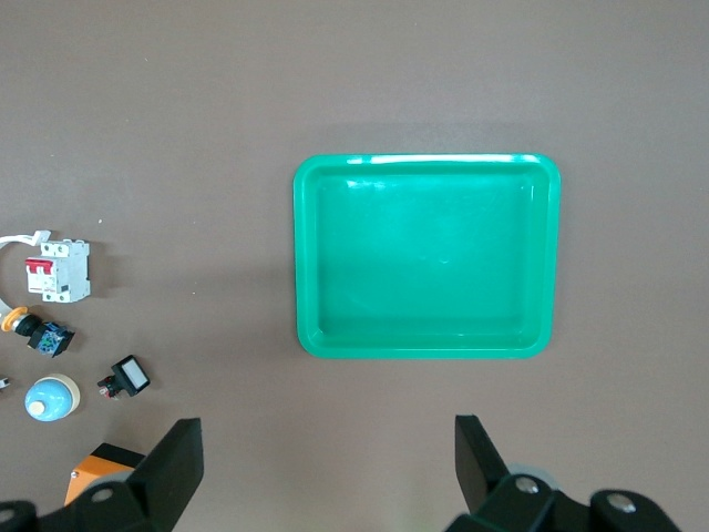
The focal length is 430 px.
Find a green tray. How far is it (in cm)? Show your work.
Pixel: (427, 252)
Edge pixels: (296, 256), (555, 256)
Apparent size = 555 - 296 = 259 px
Real size ≈ 33.1 cm
Distance from the camera = focal length * real size / apparent size = 430 * 33.1 / 259 = 55.0 cm
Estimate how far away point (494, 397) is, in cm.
59.6
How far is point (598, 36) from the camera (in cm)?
51.9
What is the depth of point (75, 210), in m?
0.577
